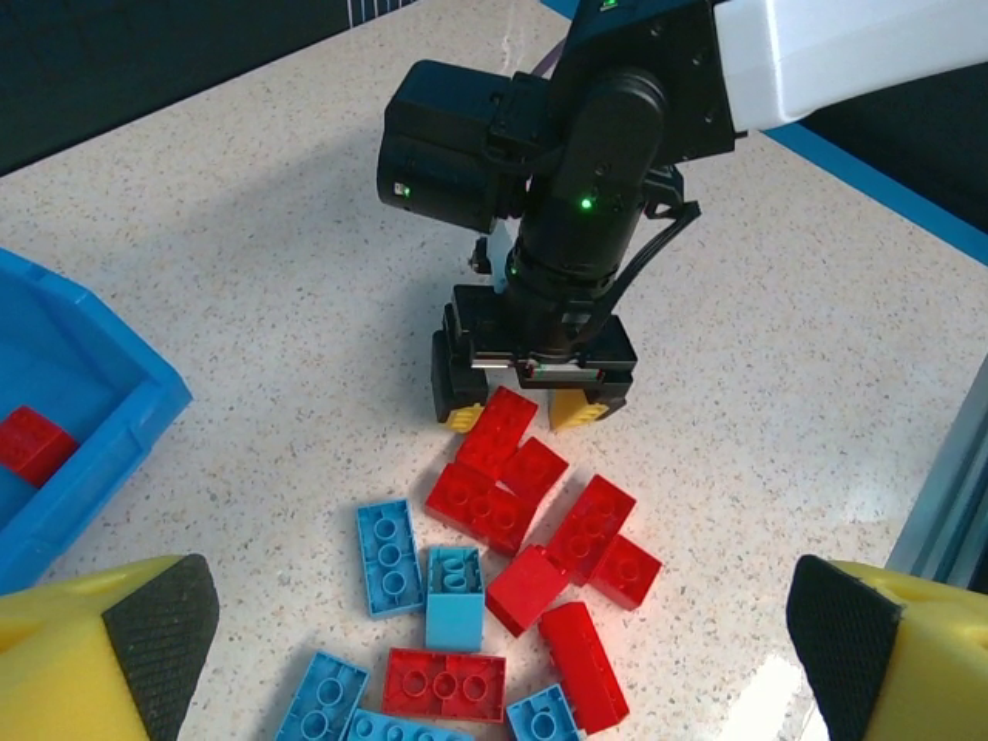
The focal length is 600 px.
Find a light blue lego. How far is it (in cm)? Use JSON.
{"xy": [392, 571], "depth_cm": 34.4}
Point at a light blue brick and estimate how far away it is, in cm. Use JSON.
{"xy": [454, 609], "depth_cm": 32.8}
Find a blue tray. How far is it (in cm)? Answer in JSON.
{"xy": [77, 366], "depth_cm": 39.3}
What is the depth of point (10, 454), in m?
0.333
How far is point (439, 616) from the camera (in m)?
0.329
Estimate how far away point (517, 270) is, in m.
0.311
